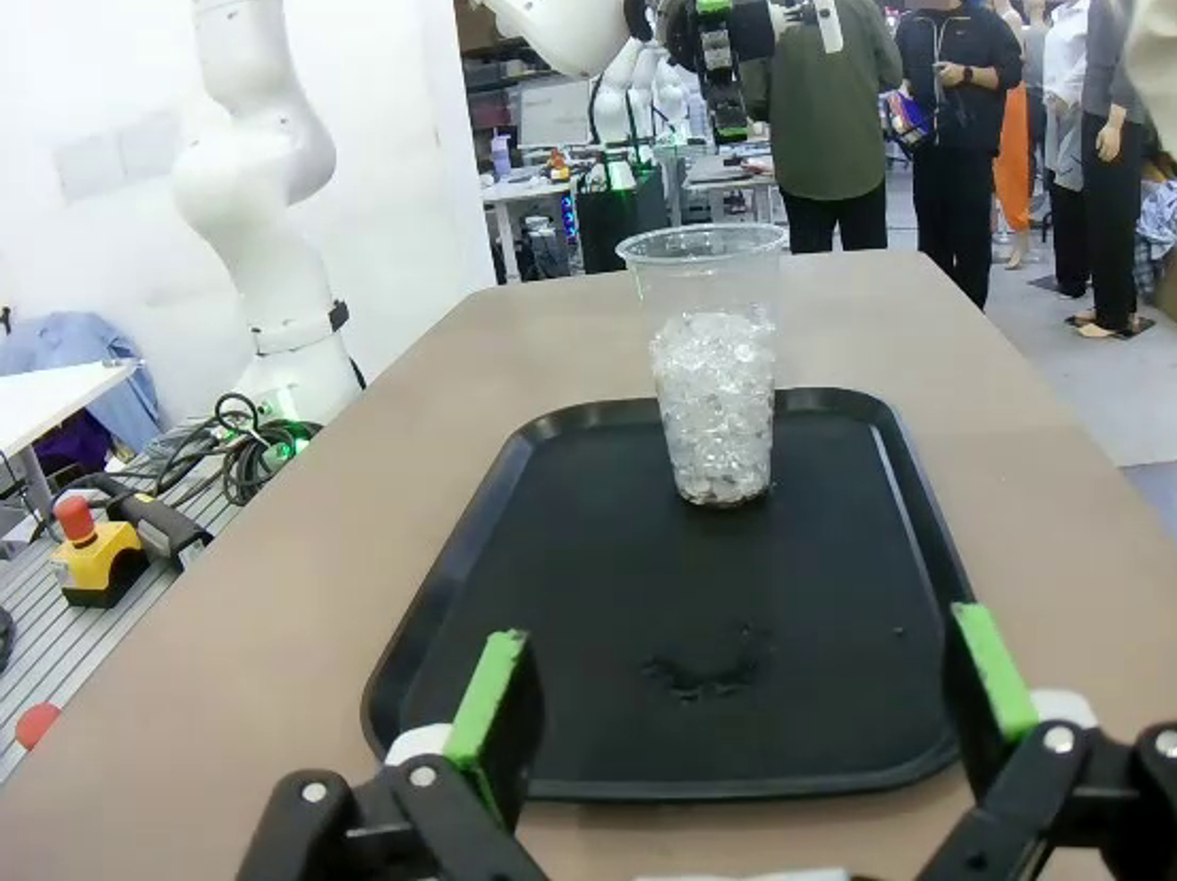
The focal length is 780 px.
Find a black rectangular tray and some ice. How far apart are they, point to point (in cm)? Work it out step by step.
Black rectangular tray: at (746, 652), depth ≈ 30.8 cm
Ice: at (711, 358), depth ≈ 37.8 cm
Offset in the image plane ≈ 12.4 cm
Depth offset = 37.8 − 30.8 = 7.0 cm
Straight-line distance = √(offset in the image plane² + depth offset²) = √(12.4² + 7.0²) = 14.2 cm
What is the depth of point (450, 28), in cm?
179.4
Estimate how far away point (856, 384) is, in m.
0.535
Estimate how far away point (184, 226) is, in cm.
195.7
